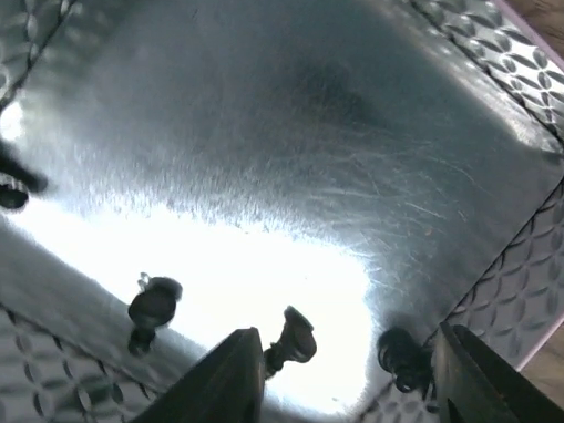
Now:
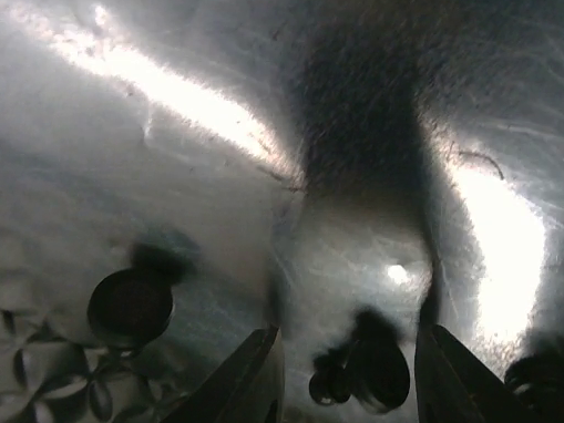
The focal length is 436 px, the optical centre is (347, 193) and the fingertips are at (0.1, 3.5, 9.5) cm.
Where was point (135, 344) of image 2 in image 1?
[157, 322]
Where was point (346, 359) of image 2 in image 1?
[280, 340]
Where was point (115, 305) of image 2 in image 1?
[147, 302]
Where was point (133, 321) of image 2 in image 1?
[156, 311]
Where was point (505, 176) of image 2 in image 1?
[349, 216]
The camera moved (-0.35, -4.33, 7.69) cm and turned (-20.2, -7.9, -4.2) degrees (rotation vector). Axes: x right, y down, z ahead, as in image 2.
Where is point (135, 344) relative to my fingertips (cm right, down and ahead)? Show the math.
Match in image 1: (157, 322)
Lens distortion: small
With the camera's turn undone = (157, 322) rotated by (20.2, 7.9, 4.2) degrees = (228, 151)
Parallax in y = 151 - 344 = -193 px
Pixels from centre = 151 - 193 = -42 px
Depth = (focal length · move down - pixels from centre · move ahead) / parallax = (436 · (-4.33) - (-42) · 7.69) / (-193) = (-1887.88 - (-322.98)) / (-193) = -1564.9 / (-193) = 8.1 cm
Right of the camera = (x - centre x) · depth / focal length = (135 - 347) · 8.1 / 436 = -3.9 cm
Down from the camera = (y - centre y) · depth / focal length = (344 - 193) · 8.1 / 436 = 2.8 cm
From the fingertips = (right, down, depth) - fingertips = (-3.9, 2.8, 8.1) - (0.1, 3.5, 9.5) = (-4.0, -0.7, -1.4) cm
Between the fingers? maybe
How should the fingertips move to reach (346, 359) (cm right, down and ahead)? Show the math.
Match in image 1: (280, 340)
Lens distortion: small
With the camera's turn undone = (280, 340) rotated by (20.2, 7.9, 4.2) degrees = (339, 177)
Parallax in y = 177 - 359 = -182 px
Pixels from centre = 177 - 193 = -16 px
Depth = (focal length · move down - pixels from centre · move ahead) / parallax = (436 · (-4.33) - (-16) · 7.69) / (-182) = (-1887.88 - (-123.04)) / (-182) = -1764.84 / (-182) = 9.7 cm
Right of the camera = (x - centre x) · depth / focal length = (346 - 347) · 9.7 / 436 = 0.0 cm
Down from the camera = (y - centre y) · depth / focal length = (359 - 193) · 9.7 / 436 = 3.7 cm
From the fingertips = (right, down, depth) - fingertips = (0.0, 3.7, 9.7) - (0.1, 3.5, 9.5) = (-0.1, 0.2, 0.2) cm
Between the fingers? yes
